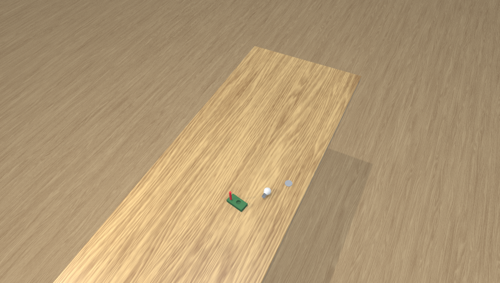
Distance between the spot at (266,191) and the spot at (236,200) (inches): 4
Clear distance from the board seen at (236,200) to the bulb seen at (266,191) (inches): 2
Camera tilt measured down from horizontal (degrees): 49
